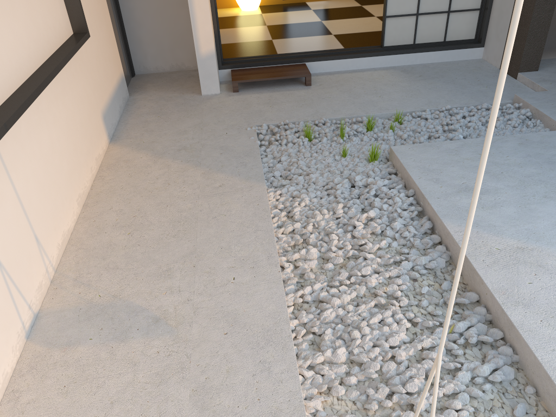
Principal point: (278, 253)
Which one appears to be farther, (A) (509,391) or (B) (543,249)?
(B) (543,249)

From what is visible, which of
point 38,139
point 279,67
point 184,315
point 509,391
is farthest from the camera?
point 279,67

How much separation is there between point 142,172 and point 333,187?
1.24 meters

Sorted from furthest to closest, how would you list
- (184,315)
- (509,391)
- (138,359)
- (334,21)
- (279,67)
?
(334,21)
(279,67)
(184,315)
(138,359)
(509,391)

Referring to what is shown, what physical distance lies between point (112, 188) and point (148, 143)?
656 mm

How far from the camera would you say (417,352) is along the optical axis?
187 centimetres

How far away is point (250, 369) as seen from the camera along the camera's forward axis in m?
1.78

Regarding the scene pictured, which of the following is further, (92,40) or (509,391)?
(92,40)

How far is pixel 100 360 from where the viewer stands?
1855 millimetres

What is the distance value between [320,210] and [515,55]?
274 cm

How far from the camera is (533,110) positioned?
3500 millimetres

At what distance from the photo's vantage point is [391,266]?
7.47 ft

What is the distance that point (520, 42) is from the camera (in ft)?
13.2

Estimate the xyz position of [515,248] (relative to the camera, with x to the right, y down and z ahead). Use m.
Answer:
(1.08, -0.02, 2.18)

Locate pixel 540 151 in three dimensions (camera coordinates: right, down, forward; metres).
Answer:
(1.60, -0.63, 2.92)

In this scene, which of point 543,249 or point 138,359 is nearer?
point 138,359

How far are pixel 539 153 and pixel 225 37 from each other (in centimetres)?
375

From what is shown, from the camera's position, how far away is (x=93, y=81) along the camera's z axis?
3283mm

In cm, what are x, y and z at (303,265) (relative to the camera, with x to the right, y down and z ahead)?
(12, 6, 230)

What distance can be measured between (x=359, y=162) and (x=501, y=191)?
903 millimetres

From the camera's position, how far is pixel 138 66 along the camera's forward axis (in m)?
4.81

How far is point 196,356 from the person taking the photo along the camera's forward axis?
1.85 m

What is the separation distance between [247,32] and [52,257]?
4.12 m
